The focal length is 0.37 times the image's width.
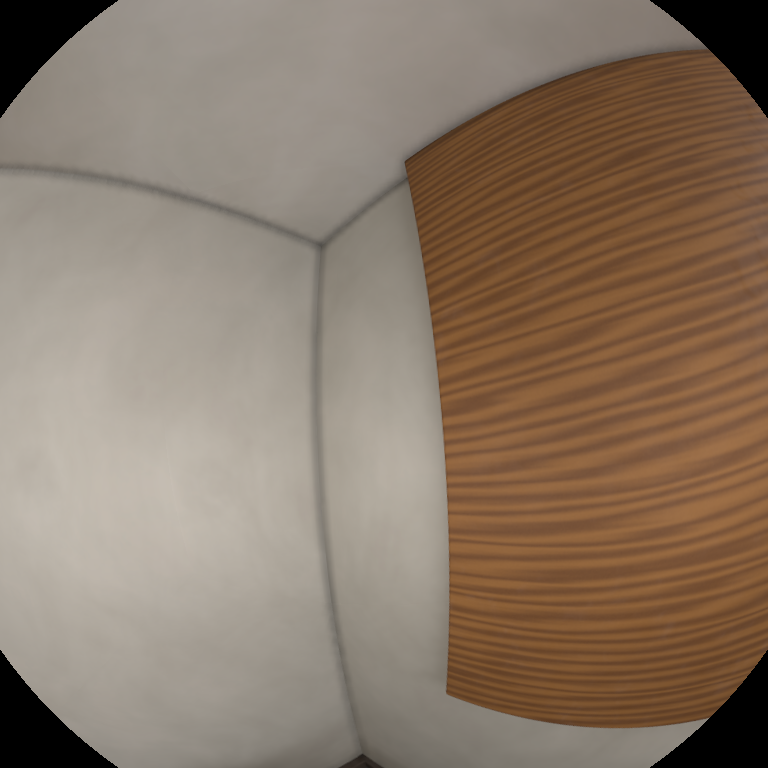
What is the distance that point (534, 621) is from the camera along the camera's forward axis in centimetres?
26.8

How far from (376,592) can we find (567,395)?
0.608 meters

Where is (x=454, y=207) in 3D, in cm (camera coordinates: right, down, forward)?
(13.8, -34.5, 46.4)

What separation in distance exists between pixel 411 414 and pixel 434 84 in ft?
2.433

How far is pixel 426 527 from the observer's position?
19.36 inches

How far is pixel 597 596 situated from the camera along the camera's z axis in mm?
218

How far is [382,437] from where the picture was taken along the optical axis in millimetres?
603

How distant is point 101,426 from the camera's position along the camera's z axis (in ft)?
1.241

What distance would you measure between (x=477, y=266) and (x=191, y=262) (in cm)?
70.5

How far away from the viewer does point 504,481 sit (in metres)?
0.356

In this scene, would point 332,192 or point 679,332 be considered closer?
point 679,332

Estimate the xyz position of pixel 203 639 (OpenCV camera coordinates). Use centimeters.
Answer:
(-44.9, 63.6, 38.5)

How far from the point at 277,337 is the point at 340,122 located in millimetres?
603

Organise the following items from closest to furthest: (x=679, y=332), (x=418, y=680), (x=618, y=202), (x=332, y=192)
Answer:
1. (x=679, y=332)
2. (x=618, y=202)
3. (x=418, y=680)
4. (x=332, y=192)

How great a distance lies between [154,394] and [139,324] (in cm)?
17.3

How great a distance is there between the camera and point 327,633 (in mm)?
626

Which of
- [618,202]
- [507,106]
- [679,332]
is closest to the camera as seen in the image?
[679,332]

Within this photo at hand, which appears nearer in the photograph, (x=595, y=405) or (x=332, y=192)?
(x=595, y=405)

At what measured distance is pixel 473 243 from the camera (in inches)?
16.95

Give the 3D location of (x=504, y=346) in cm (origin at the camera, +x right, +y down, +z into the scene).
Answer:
(17.5, -5.4, 38.1)

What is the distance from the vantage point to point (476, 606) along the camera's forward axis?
0.339 meters

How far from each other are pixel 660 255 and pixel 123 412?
98.0 centimetres
